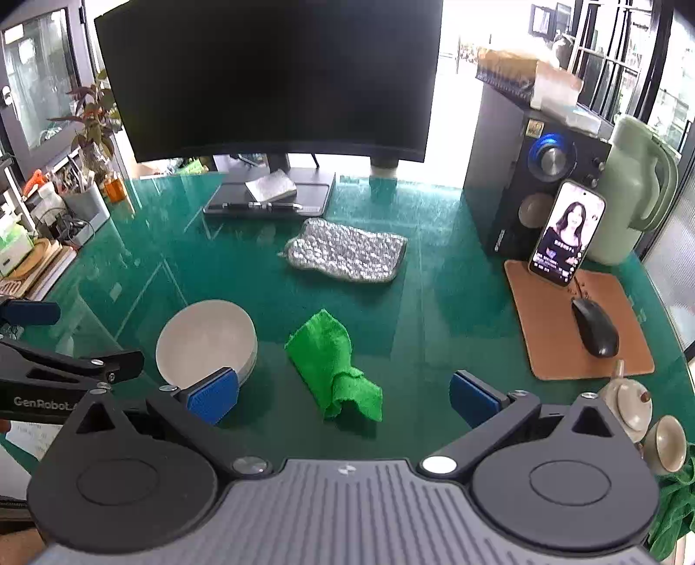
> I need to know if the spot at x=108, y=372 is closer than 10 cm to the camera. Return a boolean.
False
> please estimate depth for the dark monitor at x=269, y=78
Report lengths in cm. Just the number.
38.5
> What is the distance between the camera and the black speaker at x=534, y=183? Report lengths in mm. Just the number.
375
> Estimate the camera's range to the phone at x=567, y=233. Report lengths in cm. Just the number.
38.0
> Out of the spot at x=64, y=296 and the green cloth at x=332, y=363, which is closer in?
green cloth at x=332, y=363
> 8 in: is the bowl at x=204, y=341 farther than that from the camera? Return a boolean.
True
